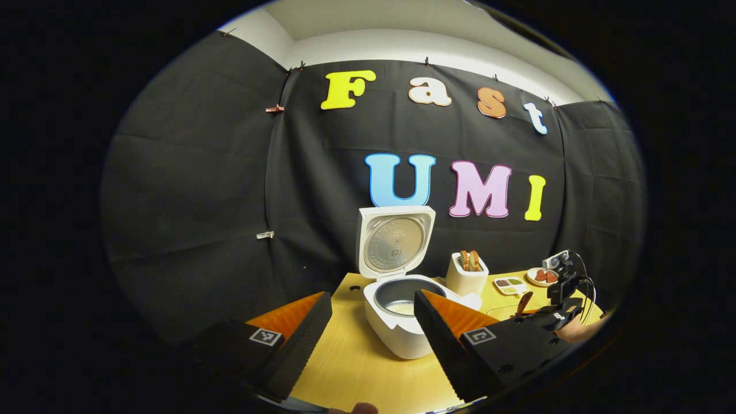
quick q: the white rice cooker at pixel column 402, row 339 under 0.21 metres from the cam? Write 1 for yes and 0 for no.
0

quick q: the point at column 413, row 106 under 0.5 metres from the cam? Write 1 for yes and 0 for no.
0

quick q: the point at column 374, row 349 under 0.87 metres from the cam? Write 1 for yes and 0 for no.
1

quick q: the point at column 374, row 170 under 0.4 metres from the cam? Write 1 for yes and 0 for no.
0

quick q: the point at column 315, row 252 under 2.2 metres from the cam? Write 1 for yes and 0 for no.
1

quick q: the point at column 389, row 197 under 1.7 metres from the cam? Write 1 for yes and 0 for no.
1

